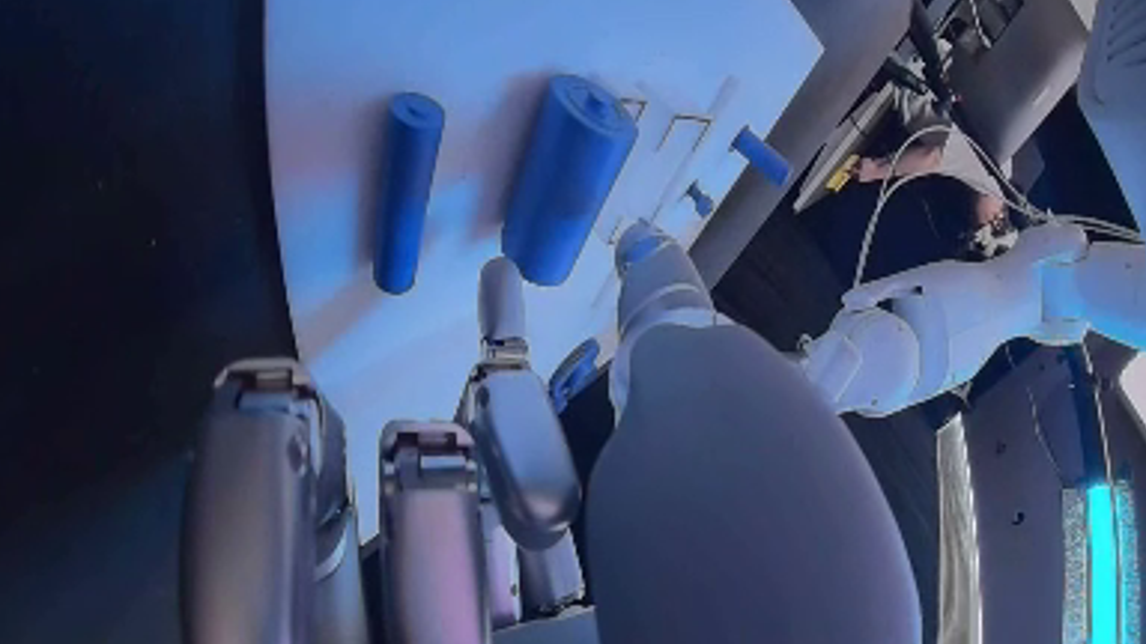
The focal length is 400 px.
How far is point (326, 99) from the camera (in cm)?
7.2
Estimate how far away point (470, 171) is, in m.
0.124
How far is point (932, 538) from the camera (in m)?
1.962
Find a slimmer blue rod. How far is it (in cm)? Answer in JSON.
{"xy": [407, 192], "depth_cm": 9.4}
